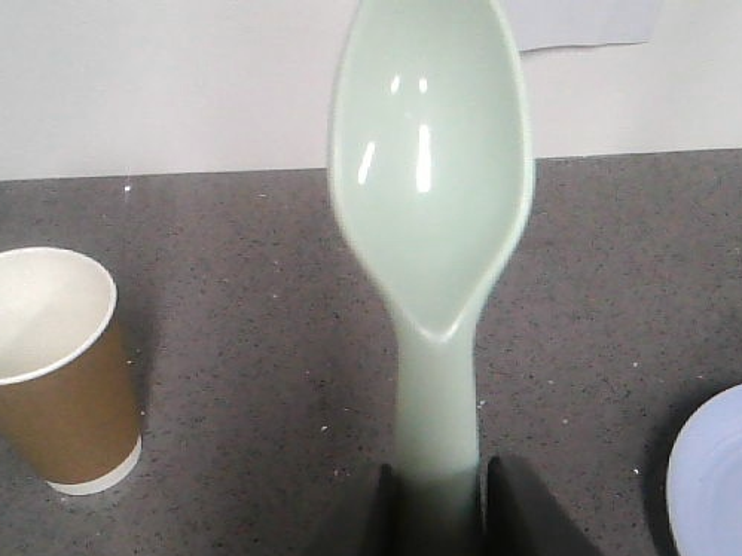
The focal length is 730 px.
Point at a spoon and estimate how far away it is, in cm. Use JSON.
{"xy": [430, 141], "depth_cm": 12.7}
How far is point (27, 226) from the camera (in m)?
0.592
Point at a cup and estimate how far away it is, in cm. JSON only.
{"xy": [54, 379], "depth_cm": 34.8}
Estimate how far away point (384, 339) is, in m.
0.541
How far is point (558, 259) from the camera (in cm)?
61.5
